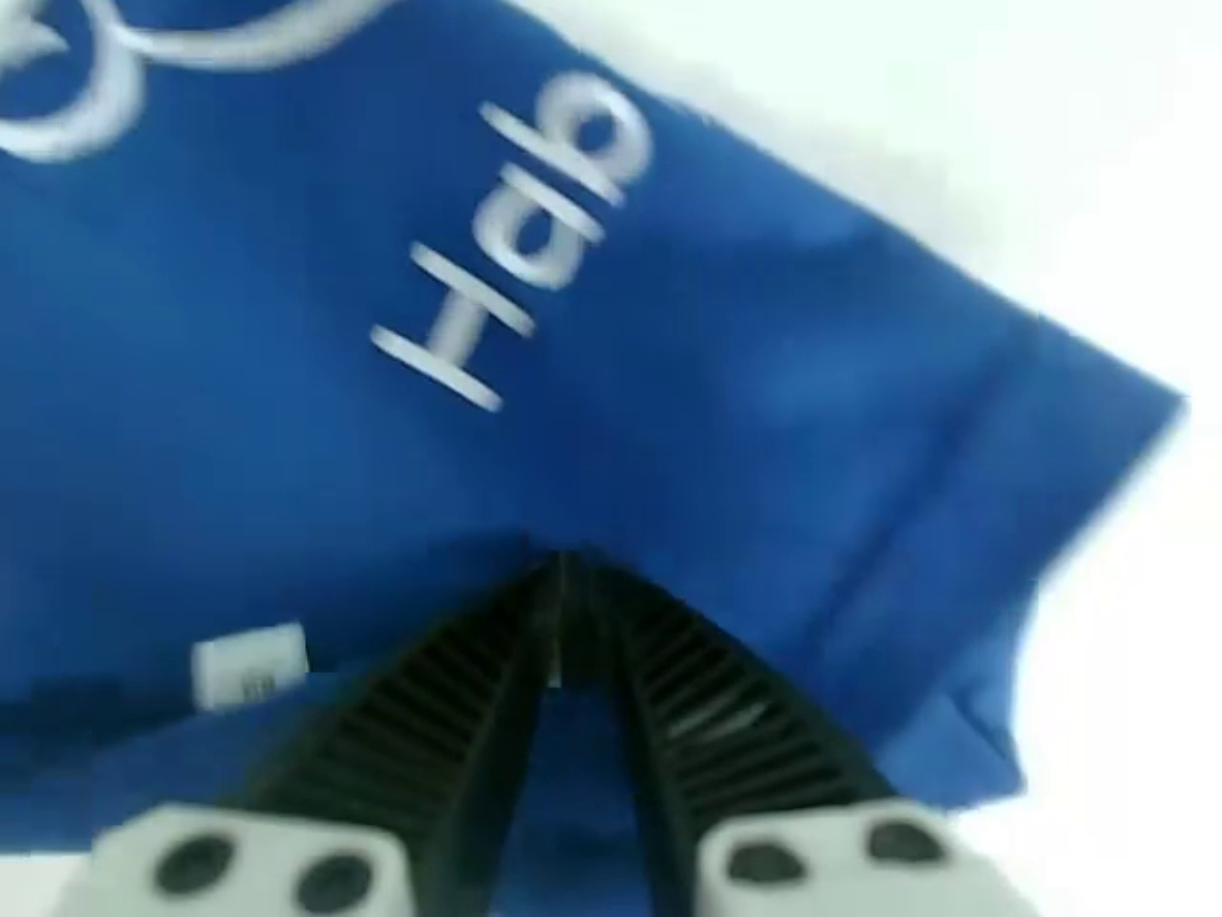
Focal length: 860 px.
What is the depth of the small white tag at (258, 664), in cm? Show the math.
Actual size ≈ 1.9 cm
Opposite edges: (192, 681), (307, 652)
Apparent size = √((307 − 192)² + (681 − 652)²) = 119 px
Depth = focal length × actual size ÷ apparent size = 860 × 1.9 ÷ 119 = 13.7 cm
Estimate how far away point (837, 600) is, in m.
0.144
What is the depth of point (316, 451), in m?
0.138
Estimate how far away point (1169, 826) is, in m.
0.153
